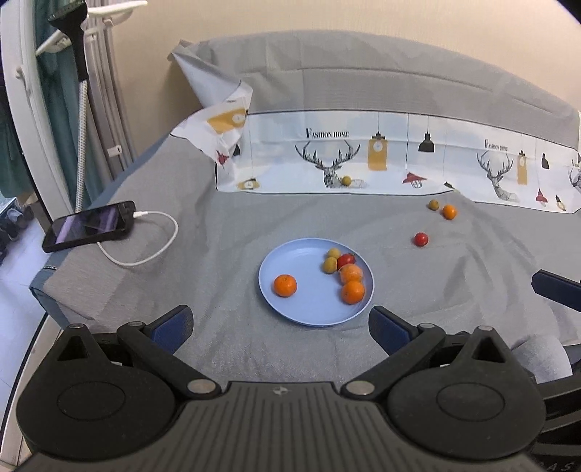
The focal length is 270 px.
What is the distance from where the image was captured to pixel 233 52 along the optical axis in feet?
2.04

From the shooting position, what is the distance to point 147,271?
335 millimetres

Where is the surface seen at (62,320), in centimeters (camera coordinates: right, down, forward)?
(-28.7, 10.0, 25.2)

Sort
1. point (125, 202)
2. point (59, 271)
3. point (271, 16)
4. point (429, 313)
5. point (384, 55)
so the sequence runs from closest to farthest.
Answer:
1. point (59, 271)
2. point (125, 202)
3. point (429, 313)
4. point (384, 55)
5. point (271, 16)

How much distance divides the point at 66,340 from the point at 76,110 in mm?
859

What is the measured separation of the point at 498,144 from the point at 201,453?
1048 millimetres

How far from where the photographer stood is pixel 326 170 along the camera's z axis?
2.495 feet

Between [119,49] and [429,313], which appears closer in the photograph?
[429,313]

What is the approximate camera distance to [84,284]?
0.848 ft

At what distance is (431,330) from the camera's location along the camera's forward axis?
8.8 centimetres

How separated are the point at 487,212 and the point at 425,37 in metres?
0.62

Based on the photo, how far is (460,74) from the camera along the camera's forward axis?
58.6 cm

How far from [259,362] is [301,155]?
0.60 metres

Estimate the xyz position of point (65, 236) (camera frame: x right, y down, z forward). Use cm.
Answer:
(-31.4, -0.9, 29.7)

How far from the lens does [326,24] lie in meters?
0.65

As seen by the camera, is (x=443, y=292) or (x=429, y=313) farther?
(x=443, y=292)

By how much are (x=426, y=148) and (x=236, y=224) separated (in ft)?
2.01

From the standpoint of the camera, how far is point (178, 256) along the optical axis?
0.42 m

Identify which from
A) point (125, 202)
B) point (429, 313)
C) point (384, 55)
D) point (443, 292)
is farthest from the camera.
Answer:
point (384, 55)

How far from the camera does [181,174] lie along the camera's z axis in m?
0.49

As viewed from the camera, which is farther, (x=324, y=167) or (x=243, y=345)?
(x=324, y=167)

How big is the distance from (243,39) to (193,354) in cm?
78.6

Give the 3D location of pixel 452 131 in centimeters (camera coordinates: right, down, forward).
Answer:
(53.1, -34.7, 67.3)
